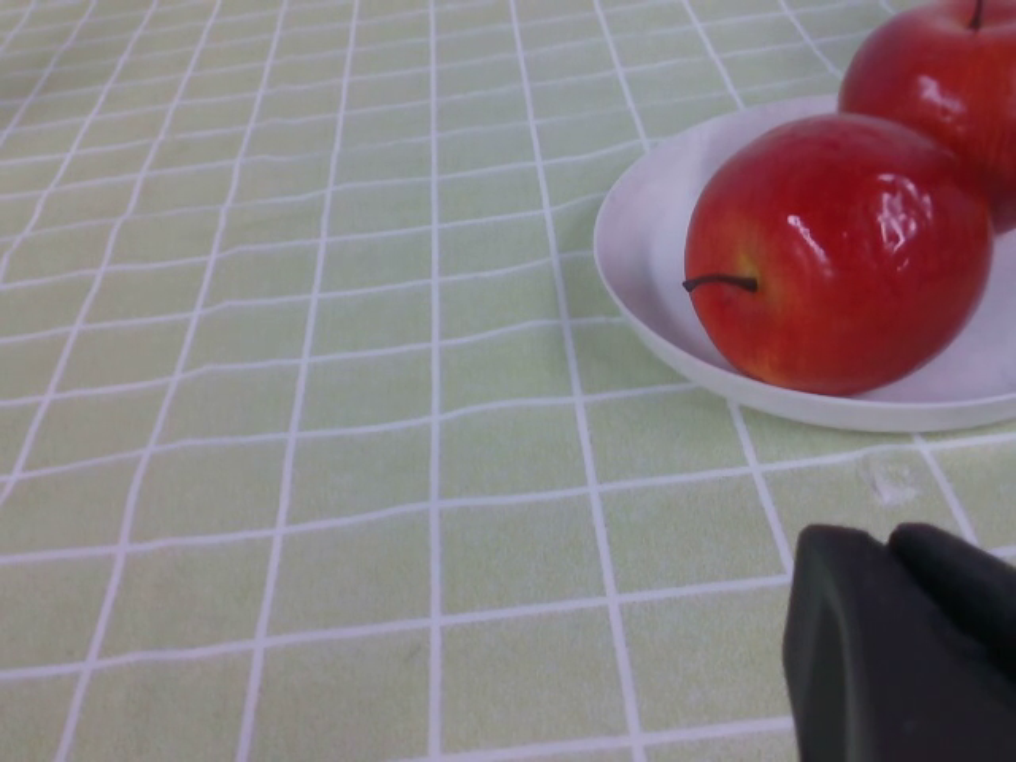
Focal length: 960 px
Prompt: If this photo were cut into a left photo and a right photo, which one, left or right, would the apple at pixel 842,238 mostly fit into?
Response: right

Prompt: To drag the apple away from the centre of the photo, which way should it be pulled, right or left?
Response: right

Prompt: If this image were projected onto a see-through screen, is the white plate at pixel 964,389 on the right or left for viewers behind the screen?
Response: left

